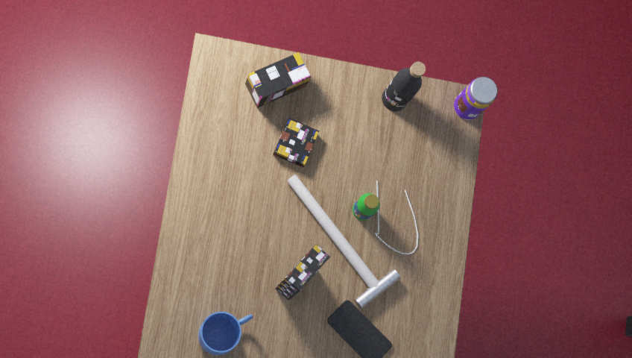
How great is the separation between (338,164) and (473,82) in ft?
1.141

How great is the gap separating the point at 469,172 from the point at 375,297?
0.366m

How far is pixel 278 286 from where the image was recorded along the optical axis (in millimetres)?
2615

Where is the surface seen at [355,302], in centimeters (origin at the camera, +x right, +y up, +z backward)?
(8.7, -26.8, -267.6)

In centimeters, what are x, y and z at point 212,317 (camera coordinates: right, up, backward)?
(-21.9, -29.4, -261.6)

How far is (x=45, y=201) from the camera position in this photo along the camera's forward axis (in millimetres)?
3520

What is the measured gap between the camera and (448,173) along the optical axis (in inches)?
109.37

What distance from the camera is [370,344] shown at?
8.726ft

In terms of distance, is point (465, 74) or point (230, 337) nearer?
point (230, 337)

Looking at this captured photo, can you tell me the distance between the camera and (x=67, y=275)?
348.6cm

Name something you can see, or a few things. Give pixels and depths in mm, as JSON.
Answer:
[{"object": "box", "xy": [277, 80], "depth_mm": 2681}]

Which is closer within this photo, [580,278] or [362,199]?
[362,199]

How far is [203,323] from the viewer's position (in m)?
2.542

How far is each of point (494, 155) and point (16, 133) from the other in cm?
142.5

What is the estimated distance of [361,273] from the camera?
267.7cm

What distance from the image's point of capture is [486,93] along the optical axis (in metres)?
2.681

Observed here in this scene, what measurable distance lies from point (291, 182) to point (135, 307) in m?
0.993

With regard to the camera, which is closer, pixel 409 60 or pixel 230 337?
pixel 230 337
